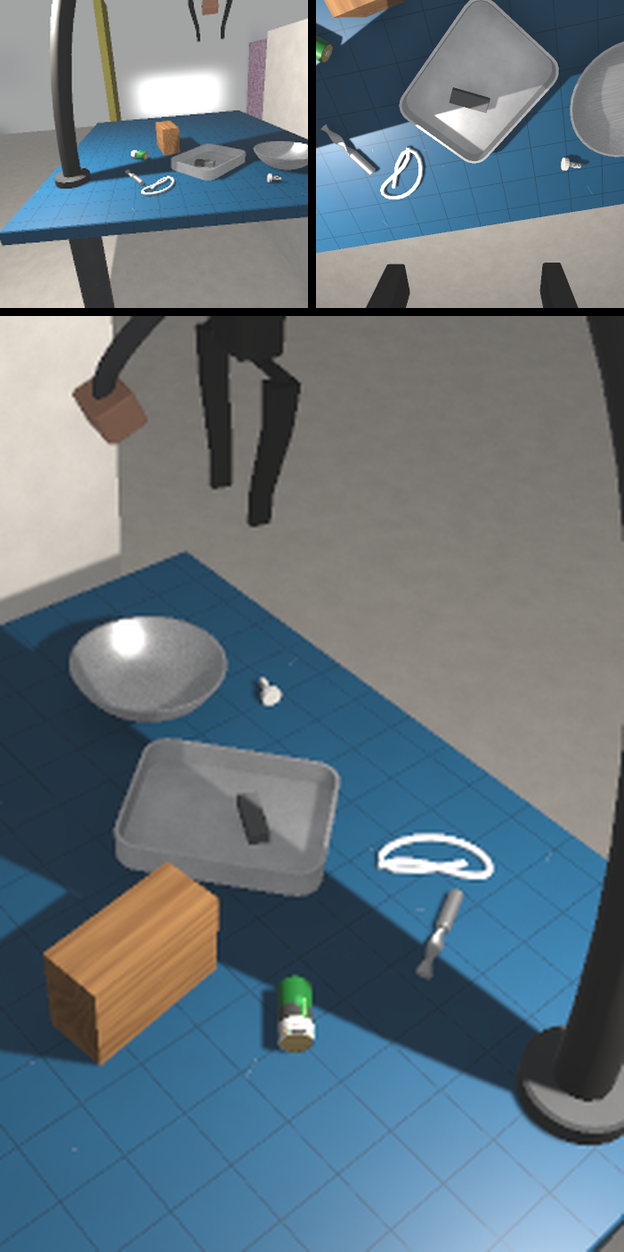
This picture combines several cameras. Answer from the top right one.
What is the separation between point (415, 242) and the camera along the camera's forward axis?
1.505 metres

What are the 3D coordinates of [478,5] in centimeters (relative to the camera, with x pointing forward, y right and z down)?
(33.9, 1.0, -17.5)

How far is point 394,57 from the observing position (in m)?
0.374

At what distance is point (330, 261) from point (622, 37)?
1717 millimetres

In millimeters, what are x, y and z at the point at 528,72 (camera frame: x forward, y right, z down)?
(369, 76, -106)

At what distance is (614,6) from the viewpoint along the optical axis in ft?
1.092

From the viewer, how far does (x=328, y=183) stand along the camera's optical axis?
0.463 meters

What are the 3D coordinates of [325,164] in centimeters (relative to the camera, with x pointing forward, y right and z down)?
(44.8, -21.8, 1.6)

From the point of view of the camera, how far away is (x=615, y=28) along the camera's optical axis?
0.342 m

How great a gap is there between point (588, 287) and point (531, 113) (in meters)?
1.564

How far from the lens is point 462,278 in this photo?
1603mm

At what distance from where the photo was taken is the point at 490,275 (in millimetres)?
1585

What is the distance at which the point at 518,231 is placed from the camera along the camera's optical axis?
1443 millimetres

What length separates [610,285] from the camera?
5.178 ft
